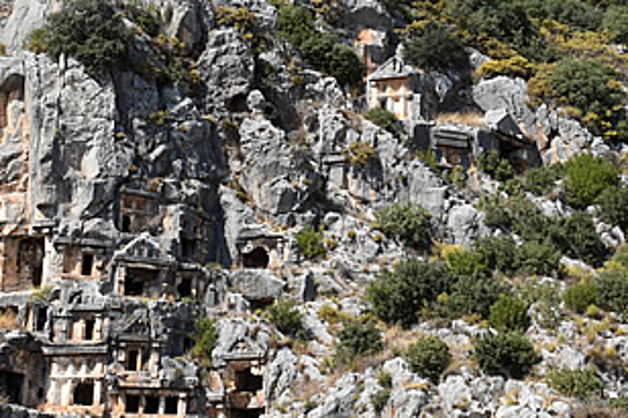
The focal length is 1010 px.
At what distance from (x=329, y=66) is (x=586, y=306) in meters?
20.8

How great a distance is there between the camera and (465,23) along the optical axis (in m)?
61.3

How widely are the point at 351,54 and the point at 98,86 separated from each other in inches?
612

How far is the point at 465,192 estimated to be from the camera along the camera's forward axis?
170 ft

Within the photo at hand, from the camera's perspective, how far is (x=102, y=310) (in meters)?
44.4

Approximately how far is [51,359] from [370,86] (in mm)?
23396

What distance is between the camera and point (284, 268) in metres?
48.0

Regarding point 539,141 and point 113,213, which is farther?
point 539,141

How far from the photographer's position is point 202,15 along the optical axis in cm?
5484

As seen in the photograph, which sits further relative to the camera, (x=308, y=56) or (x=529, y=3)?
(x=529, y=3)

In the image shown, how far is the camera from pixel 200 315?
46.6m

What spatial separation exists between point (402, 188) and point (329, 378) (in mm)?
12594

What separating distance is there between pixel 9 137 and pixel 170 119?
312 inches

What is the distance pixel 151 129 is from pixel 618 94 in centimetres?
2642

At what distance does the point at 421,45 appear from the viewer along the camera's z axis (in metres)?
57.4

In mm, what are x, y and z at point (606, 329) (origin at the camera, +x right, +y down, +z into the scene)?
(11894, 4838, 41954)

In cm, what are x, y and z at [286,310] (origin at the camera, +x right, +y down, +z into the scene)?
(-123, 449, 4523)

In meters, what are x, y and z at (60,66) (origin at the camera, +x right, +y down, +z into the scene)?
(-12.47, -7.00, 48.63)

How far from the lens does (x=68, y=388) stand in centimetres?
4349

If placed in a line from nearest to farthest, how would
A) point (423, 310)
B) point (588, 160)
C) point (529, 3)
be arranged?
point (423, 310), point (588, 160), point (529, 3)

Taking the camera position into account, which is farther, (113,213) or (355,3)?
(355,3)

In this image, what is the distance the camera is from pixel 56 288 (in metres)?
45.3

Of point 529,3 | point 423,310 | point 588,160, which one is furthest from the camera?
point 529,3
